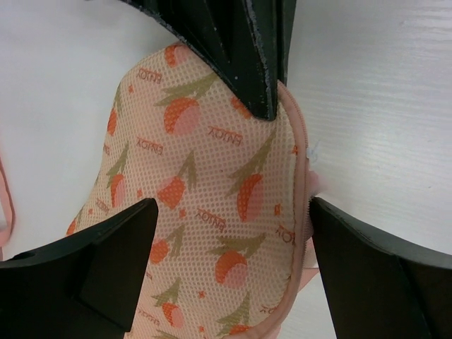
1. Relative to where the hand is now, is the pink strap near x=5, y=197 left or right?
The answer is left.
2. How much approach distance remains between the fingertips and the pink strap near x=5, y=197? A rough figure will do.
The pink strap near x=5, y=197: 9 centimeters.
